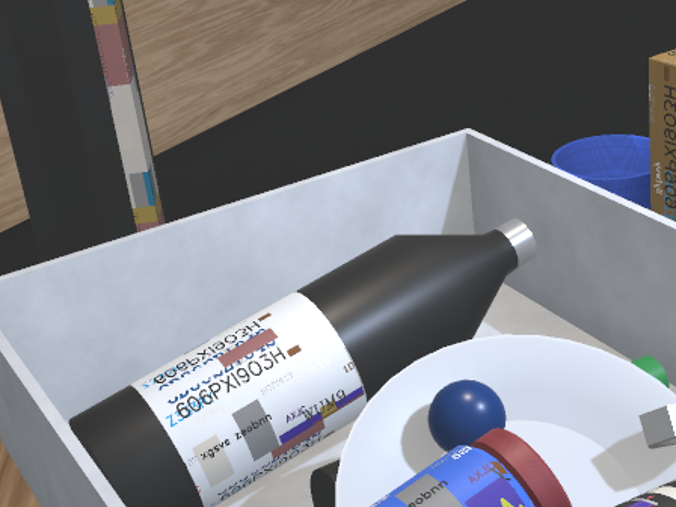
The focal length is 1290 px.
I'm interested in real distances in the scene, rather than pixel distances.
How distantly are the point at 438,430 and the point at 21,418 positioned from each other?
256mm

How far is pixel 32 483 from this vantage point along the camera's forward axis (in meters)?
0.83

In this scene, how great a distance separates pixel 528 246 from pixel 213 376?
22.9 cm

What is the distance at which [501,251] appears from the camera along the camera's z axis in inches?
32.67

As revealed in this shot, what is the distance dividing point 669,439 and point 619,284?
0.21m

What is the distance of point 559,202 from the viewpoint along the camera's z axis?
2.986 ft

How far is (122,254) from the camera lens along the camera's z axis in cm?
89.0

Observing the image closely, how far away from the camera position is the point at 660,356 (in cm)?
85.8

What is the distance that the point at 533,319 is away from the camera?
95.8 cm

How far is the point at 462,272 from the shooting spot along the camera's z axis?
2.620 ft

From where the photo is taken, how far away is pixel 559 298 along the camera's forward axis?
0.95 meters

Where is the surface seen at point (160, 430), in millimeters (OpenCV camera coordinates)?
(-100, 100, 730)

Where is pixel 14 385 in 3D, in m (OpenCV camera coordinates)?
(-0.189, 0.077, 0.760)

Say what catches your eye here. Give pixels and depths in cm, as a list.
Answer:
- ball [463, 414]: 68.6 cm
- nut [672, 424]: 67.7 cm
